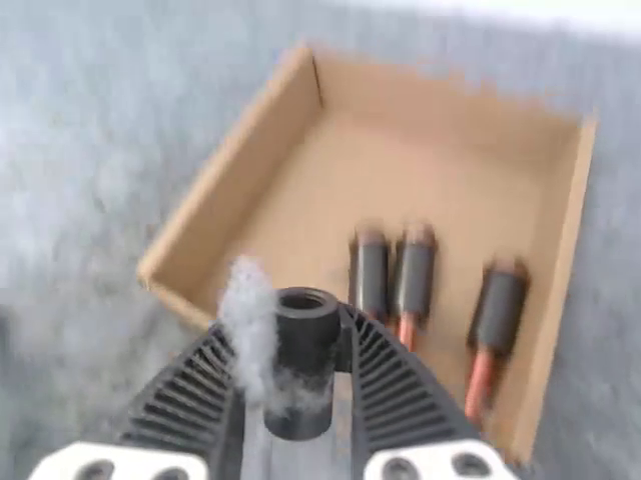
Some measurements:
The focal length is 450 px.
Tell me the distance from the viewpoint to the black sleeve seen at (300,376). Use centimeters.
11.0 centimeters.
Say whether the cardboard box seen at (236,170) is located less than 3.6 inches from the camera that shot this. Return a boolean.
False
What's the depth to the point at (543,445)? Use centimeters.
17.3 centimeters.
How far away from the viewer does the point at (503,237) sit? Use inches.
8.7 inches.
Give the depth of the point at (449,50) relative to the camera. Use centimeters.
29.2 centimeters.
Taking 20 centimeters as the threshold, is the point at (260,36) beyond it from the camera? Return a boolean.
True
